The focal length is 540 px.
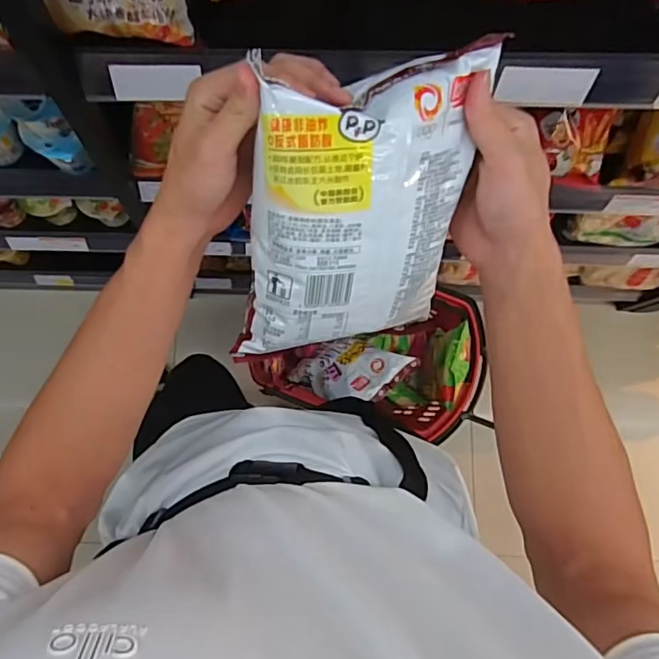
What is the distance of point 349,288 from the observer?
36.9cm

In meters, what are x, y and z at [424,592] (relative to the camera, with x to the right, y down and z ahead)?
(0.046, 0.133, 0.286)

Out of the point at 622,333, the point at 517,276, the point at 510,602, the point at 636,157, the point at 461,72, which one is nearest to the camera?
the point at 510,602

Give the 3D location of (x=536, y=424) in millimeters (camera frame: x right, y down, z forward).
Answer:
(144, 67, 412)

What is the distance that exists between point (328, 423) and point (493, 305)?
0.678ft

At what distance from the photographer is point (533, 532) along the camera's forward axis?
43.1 cm

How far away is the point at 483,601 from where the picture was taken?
28.2 centimetres

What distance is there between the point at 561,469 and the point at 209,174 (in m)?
0.31

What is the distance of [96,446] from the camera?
36.9 centimetres

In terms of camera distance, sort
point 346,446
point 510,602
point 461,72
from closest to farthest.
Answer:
1. point 510,602
2. point 461,72
3. point 346,446

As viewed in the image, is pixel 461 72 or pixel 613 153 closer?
pixel 461 72

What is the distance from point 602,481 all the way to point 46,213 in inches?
37.75

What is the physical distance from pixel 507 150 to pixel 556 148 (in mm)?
515

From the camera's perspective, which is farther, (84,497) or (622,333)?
(622,333)

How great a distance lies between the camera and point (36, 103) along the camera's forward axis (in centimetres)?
62.3

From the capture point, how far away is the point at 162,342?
0.39m

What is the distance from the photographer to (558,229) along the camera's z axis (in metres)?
1.11

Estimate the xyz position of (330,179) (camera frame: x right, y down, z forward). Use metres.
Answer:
(-0.002, -0.087, 0.317)

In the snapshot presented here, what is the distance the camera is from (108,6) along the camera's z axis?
1.586 ft

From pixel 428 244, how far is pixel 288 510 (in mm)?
201

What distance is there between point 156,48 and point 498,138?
384 millimetres

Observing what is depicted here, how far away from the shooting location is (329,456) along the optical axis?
1.538 ft

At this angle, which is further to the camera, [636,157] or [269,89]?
[636,157]
